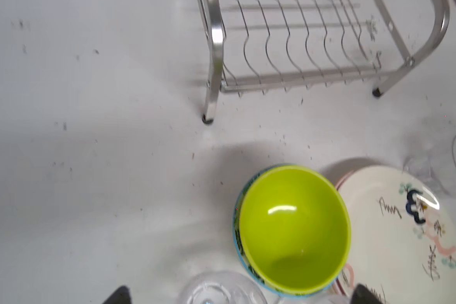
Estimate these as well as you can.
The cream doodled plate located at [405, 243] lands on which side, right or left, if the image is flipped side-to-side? Left
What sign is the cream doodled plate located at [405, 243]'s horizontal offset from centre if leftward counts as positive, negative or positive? Negative
